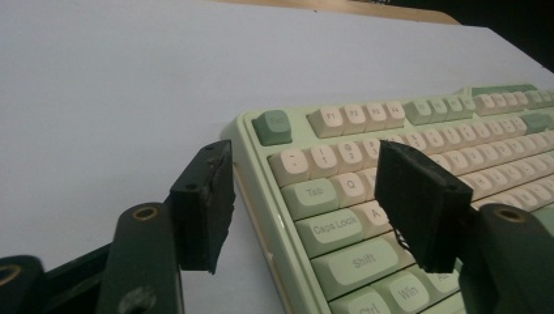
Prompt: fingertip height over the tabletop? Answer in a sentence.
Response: I'd estimate 2.5 inches.

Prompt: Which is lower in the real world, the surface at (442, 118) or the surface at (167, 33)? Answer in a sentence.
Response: The surface at (167, 33) is lower.

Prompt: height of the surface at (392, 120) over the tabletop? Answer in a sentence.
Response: It's 1.4 inches up.

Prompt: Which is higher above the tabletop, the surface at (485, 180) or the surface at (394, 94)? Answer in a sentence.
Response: The surface at (485, 180) is higher.

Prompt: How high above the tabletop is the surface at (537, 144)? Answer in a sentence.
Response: It's 1.2 inches up.

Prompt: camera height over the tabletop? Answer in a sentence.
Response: It's 5.7 inches up.

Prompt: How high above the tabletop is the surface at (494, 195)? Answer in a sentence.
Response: Its height is 1.0 inches.

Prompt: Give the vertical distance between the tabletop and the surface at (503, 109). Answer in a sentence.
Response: It's 1.3 inches up.

